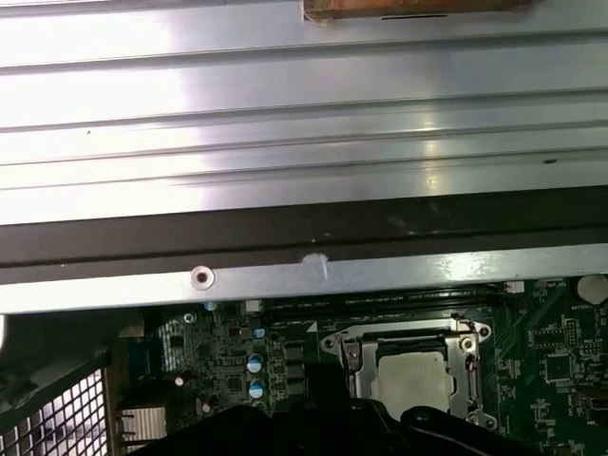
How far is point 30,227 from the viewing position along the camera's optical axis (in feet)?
0.246

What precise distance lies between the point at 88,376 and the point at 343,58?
23.4 cm

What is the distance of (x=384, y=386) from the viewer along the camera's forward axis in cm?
21.9

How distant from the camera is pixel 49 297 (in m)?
0.076

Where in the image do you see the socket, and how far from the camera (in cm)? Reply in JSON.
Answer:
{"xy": [470, 365], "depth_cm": 22.1}

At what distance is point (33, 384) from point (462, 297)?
0.209 meters

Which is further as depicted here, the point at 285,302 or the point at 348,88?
the point at 348,88

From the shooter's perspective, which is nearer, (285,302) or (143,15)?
(285,302)

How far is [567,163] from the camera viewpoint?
25.4cm

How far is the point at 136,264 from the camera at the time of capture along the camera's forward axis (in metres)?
0.076

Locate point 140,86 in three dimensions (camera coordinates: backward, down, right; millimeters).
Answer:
(-245, -95, -106)

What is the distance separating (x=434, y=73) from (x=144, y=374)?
0.859ft

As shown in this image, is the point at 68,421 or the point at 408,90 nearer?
the point at 68,421

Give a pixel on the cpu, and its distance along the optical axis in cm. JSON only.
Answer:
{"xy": [418, 381], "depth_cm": 21.8}

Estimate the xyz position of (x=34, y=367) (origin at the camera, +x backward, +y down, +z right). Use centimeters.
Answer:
(-11.3, 4.1, -8.1)

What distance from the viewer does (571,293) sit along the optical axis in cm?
22.7

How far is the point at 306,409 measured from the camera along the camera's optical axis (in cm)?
10.8

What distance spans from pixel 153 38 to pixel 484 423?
31.9 cm

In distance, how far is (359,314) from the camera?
0.734 ft
